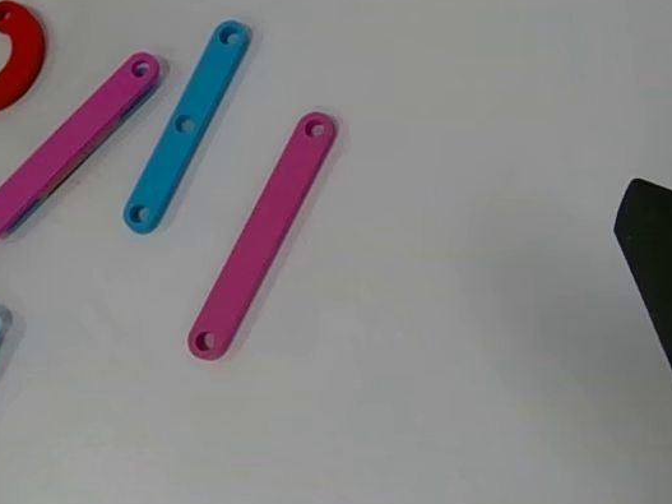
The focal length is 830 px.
From where this photo was taken, how far away is the spot at <624, 470>?
1) 34.1 cm
2) 55.8 cm
Answer:
1
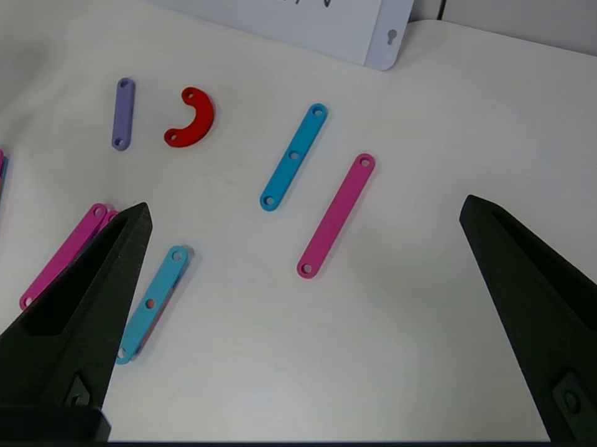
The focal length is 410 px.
From where this photo was taken, how far away is the spot at <320, 421>?
1) 59.5 cm
2) 32.9 cm
3) 107.8 cm
4) 195.1 cm
Answer:
2
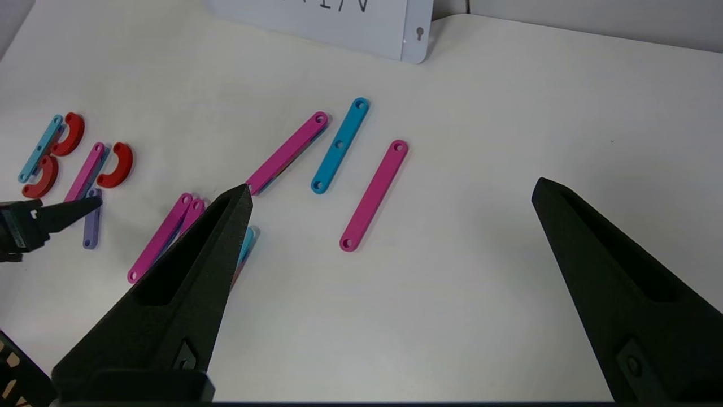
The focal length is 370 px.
From where this photo was taken, how far away is the spot at <684, 21>?
1) 48.4 cm
2) 13.4 cm
3) 31.6 cm
4) 20.6 cm
Answer:
3
